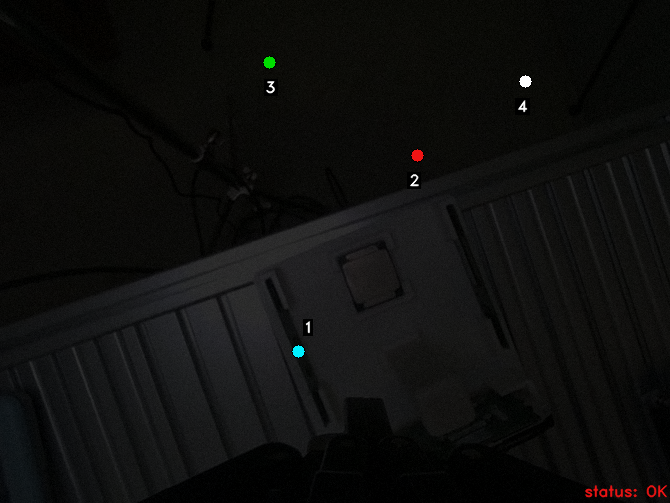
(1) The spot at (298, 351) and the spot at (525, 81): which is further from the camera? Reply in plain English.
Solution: The spot at (525, 81) is further.
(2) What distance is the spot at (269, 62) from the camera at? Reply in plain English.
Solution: 125.6 cm, roughly.
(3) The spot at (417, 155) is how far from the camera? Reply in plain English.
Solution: About 124.5 cm.
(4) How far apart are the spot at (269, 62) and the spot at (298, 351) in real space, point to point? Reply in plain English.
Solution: Approximately 113.9 cm.
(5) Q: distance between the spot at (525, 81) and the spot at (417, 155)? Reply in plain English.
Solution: I get 41.4 cm.
